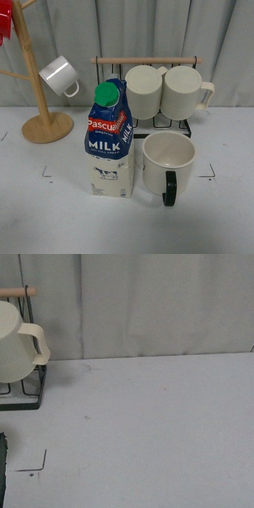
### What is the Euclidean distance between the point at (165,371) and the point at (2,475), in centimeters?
About 54.7cm.

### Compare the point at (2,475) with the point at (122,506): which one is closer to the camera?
The point at (2,475).

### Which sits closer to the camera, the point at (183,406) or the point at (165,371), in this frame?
The point at (183,406).

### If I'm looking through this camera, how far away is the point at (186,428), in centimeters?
About 49.9cm.

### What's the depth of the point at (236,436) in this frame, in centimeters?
About 48.8cm.

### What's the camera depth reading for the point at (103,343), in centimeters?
About 63.4cm.

